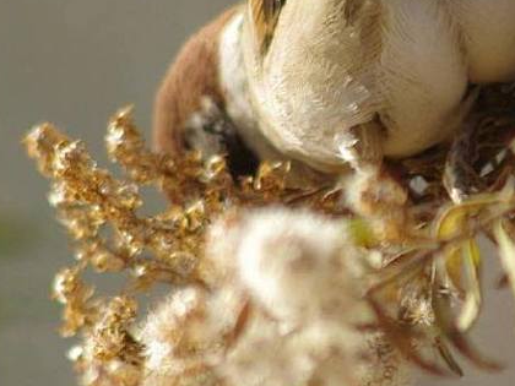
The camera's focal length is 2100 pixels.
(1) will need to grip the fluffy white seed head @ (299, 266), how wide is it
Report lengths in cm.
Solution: Roughly 2.1 cm.
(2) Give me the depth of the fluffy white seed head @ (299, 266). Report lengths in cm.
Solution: The camera is 30.2 cm from the fluffy white seed head @ (299, 266).
